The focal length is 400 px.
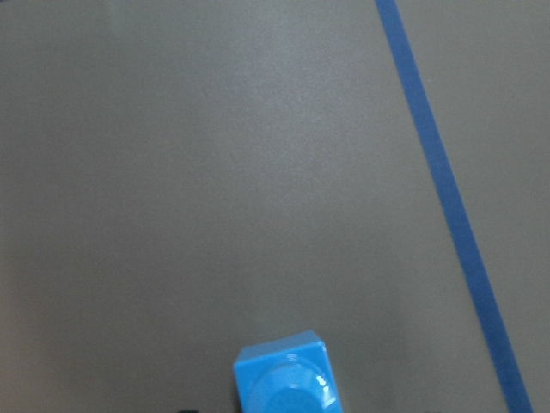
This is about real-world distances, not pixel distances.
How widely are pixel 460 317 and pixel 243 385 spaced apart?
3.97 inches

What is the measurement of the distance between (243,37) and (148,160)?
8.0 centimetres

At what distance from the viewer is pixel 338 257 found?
0.587 ft

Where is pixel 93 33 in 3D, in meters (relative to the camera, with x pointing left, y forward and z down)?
(0.094, 0.203, -0.088)

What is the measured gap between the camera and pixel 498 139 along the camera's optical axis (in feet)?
0.631

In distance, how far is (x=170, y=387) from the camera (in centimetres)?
16.6

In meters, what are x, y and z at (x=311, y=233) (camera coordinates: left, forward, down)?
(-0.016, 0.181, 0.013)

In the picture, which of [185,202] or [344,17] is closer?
[185,202]

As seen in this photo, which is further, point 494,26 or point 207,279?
point 494,26

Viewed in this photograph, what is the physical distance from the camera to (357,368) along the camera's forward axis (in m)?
0.168

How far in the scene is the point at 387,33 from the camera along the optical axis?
20.5 centimetres

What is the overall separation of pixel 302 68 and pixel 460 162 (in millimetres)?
90

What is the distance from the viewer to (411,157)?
0.190 meters

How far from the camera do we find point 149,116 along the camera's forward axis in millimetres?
193

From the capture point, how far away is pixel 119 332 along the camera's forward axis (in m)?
0.171

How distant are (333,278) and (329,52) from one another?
0.370 feet

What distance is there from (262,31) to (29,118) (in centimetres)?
12.3

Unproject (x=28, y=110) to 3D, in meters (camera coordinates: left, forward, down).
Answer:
(0.121, 0.194, -0.046)

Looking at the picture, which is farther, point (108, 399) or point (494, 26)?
point (494, 26)

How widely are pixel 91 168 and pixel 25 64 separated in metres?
0.067

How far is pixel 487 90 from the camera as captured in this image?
0.198 m
